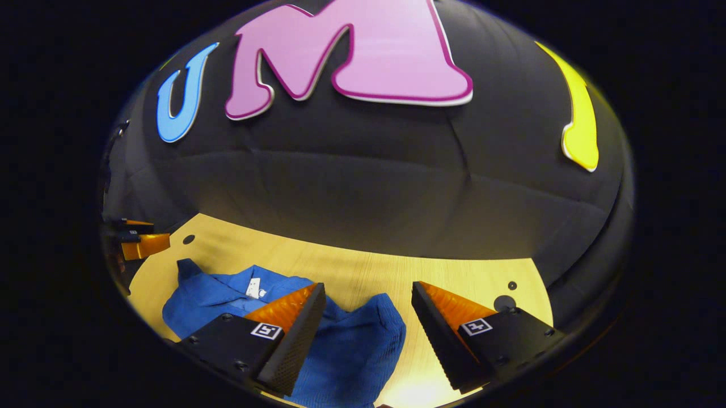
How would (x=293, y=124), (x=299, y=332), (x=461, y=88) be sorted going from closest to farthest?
1. (x=299, y=332)
2. (x=461, y=88)
3. (x=293, y=124)

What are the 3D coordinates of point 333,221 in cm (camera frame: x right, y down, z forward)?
(-5.9, 2.7, 34.2)

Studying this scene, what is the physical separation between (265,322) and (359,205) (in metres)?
0.246

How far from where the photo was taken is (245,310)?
218mm

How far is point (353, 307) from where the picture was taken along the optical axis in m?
0.263

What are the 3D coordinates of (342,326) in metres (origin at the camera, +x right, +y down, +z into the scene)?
(-0.033, 0.205, 0.223)

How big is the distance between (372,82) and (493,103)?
0.471 feet

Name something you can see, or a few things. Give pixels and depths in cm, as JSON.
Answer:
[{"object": "white tag", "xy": [254, 288], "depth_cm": 27.6}]

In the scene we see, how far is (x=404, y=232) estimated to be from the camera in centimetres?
32.3

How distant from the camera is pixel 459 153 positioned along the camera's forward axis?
0.196 meters

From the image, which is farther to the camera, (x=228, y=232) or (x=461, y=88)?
(x=228, y=232)

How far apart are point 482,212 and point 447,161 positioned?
122 millimetres

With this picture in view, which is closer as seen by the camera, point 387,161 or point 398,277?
point 387,161

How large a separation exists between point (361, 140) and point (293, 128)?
10.2 centimetres

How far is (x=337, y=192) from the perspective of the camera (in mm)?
288

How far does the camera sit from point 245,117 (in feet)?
0.682

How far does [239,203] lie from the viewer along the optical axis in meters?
0.372

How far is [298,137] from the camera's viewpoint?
0.753 feet
